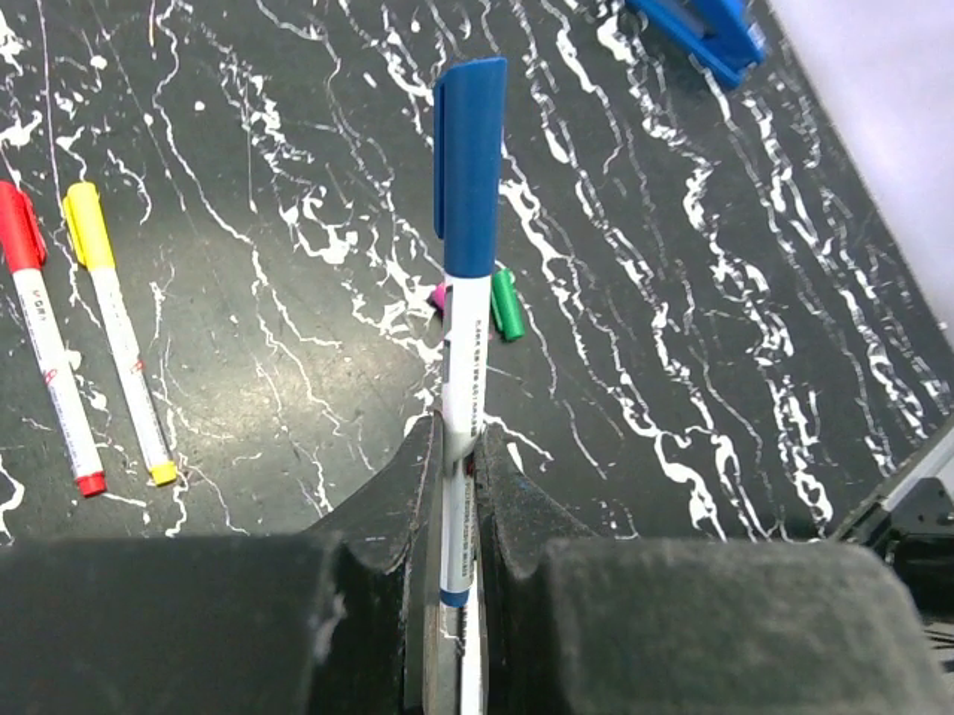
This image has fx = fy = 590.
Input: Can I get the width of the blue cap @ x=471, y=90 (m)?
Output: approx. 0.013 m
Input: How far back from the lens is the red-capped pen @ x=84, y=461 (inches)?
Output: approx. 9.4 in
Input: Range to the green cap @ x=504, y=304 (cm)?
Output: approx. 34.4 cm
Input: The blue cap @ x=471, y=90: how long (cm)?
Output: approx. 4.0 cm
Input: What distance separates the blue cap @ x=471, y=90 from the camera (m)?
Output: approx. 0.107 m
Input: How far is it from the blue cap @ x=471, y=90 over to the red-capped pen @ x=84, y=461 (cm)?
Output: approx. 22.5 cm
